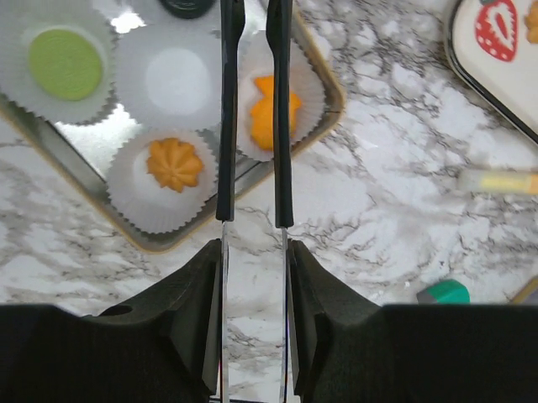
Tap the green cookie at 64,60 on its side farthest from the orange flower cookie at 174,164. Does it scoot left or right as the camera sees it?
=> right
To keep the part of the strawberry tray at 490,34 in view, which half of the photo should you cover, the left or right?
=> left
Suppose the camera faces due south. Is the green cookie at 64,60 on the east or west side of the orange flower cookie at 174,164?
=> east
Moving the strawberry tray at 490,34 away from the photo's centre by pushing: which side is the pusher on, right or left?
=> left
